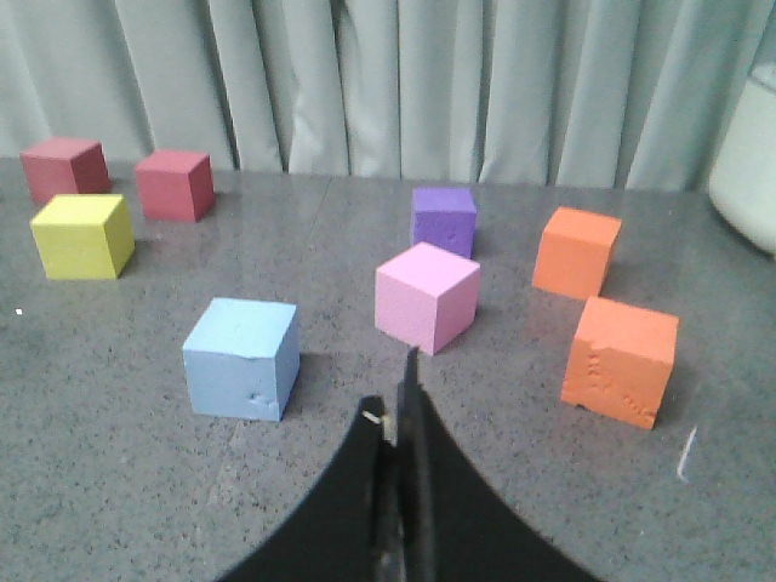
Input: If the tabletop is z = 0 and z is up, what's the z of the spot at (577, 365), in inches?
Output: 1.4 inches
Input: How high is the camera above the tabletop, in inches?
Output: 11.9 inches
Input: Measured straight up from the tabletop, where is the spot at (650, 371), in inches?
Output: 1.9 inches
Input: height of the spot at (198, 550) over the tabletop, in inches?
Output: 0.0 inches
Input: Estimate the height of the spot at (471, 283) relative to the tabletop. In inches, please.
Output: 1.9 inches
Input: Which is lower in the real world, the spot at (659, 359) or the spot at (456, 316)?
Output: the spot at (456, 316)
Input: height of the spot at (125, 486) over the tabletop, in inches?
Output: 0.0 inches
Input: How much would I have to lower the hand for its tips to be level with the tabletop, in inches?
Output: 8.4 inches
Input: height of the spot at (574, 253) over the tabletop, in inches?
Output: 1.8 inches
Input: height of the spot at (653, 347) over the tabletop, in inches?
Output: 2.4 inches
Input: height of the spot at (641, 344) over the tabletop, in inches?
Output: 2.4 inches
